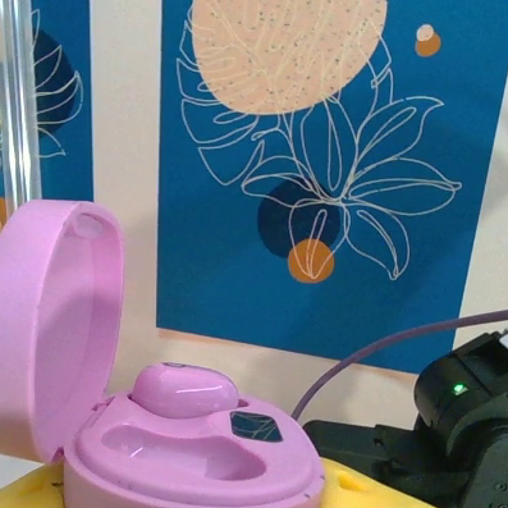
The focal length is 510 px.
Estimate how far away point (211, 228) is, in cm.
71.9
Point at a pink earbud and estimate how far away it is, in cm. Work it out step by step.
Location: (174, 390)
Edges: (132, 390), (237, 390)
Span in pixels = 237 − 132 = 105 px
Actual span ≈ 2.0 cm
Distance from the camera = focal length × actual span ÷ span in pixels = 510 × 2.0 ÷ 105 = 9.7 cm
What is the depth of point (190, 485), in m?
0.07
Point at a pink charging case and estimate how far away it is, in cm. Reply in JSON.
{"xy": [193, 499], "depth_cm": 6.7}
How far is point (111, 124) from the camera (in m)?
0.74
